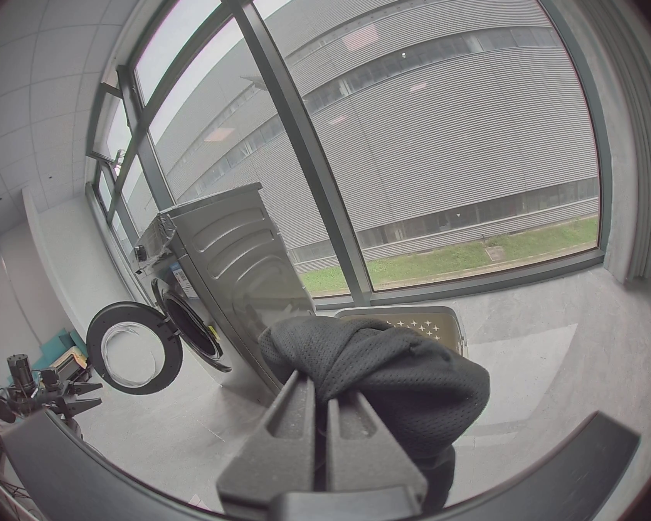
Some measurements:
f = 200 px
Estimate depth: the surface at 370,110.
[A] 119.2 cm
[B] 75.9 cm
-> [B] 75.9 cm
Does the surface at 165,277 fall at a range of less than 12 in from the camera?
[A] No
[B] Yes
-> [A] No
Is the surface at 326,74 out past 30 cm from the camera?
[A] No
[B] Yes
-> [B] Yes
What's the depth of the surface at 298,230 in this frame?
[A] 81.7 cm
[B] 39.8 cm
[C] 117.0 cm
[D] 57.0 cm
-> [C] 117.0 cm
